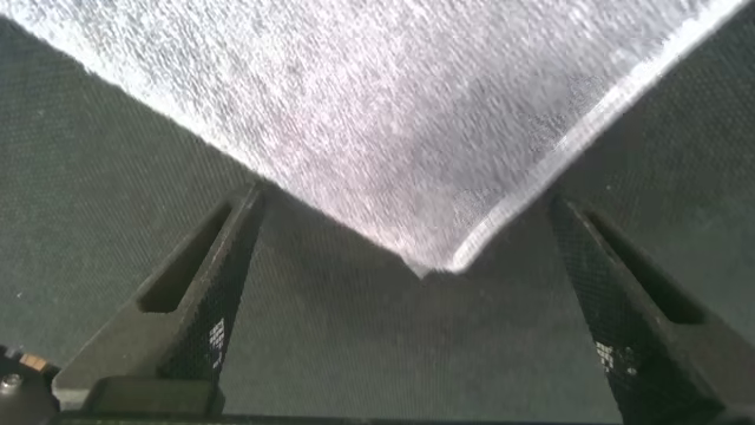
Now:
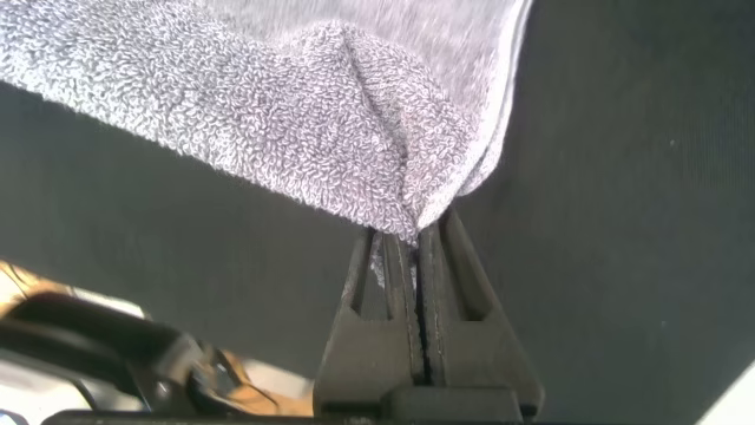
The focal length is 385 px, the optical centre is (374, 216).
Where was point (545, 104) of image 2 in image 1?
[732, 150]
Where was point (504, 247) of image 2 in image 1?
[546, 333]
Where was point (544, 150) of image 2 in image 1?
[680, 223]
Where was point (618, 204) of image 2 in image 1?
[736, 313]
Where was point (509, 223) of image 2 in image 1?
[568, 307]
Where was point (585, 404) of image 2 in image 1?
out of view
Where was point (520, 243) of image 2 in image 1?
[571, 333]
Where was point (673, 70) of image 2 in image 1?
out of view
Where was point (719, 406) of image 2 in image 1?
out of view
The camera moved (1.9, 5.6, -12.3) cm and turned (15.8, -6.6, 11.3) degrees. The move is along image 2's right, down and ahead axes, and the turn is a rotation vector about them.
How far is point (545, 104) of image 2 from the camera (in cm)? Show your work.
In image 1: (732, 150)
Lens distortion: small
Corrected for the turn = (732, 150) rotated by (-15.8, 6.6, -11.3) degrees = (797, 176)
Shift in x = 797 - 545 = 252 px
Pixels from centre = 797 - 374 = 423 px
Depth = (focal length * move right - pixels from centre * move ahead) / shift = (385 * 1.9 - 423 * (-12.3)) / 252 = (731.5 - (-5202.9)) / 252 = 5934.4 / 252 = 23.5 cm
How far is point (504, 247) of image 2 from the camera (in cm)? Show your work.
In image 1: (546, 333)
Lens distortion: small
Corrected for the turn = (546, 333) rotated by (-15.8, 6.6, -11.3) degrees = (665, 425)
Shift in y = 425 - 247 = 178 px
Pixels from centre = 425 - 216 = 209 px
Depth = (focal length * move down - pixels from centre * move ahead) / shift = (385 * 5.6 - 209 * (-12.3)) / 178 = (2156 - (-2570.7)) / 178 = 4726.7 / 178 = 26.6 cm
